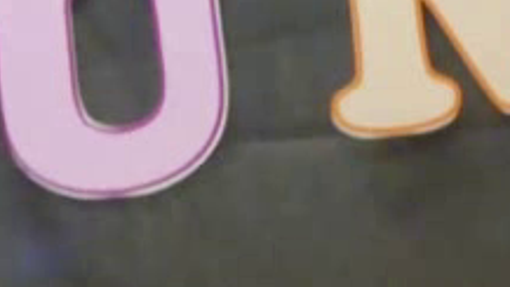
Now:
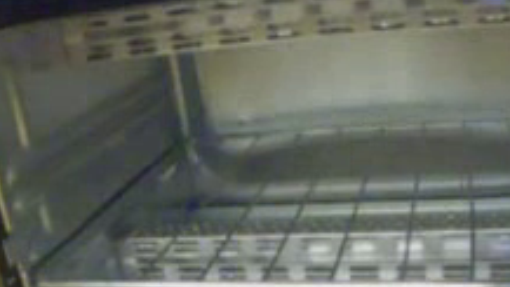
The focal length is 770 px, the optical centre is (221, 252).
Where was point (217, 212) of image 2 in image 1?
out of view
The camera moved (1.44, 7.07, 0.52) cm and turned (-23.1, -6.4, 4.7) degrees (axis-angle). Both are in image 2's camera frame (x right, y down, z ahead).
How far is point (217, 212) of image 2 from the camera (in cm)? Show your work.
In image 1: out of view, so can't triangulate
Depth ≈ 41.3 cm
